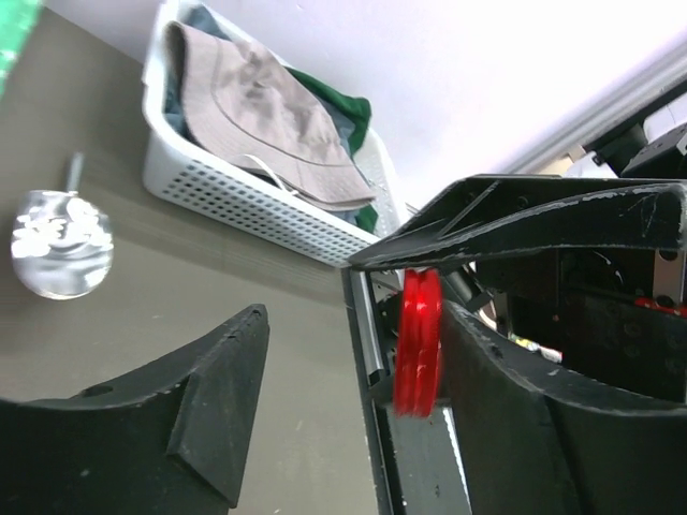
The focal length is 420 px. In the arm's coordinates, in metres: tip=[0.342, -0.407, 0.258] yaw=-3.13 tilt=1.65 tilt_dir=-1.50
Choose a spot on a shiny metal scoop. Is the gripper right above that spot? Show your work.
Shiny metal scoop: at (62, 233)
Going straight down, the gripper lands at: (124, 481)
Gap right in the picture ≈ -0.113 m
Gap up in the picture ≈ 0.140 m
Picture right, in the arm's axes = (cos(yaw), sin(yaw)) = (cos(-3.13), sin(-3.13)) = (-1.000, -0.012)
Picture up, in the arm's axes = (-sin(yaw), cos(yaw)) = (0.012, -1.000)
Move = gap right × picture right + gap up × picture up = -0.113 × (-1.000, -0.012) + 0.140 × (0.012, -1.000) = (0.115, -0.139) m
New position = tip + move = (0.342, -0.407) + (0.115, -0.139) = (0.457, -0.546) m
Distance to move = √(0.115² + (-0.139)²) = 0.180 m
Lined up (within 0.02 m)? 0.180 ≥ 0.02, so no
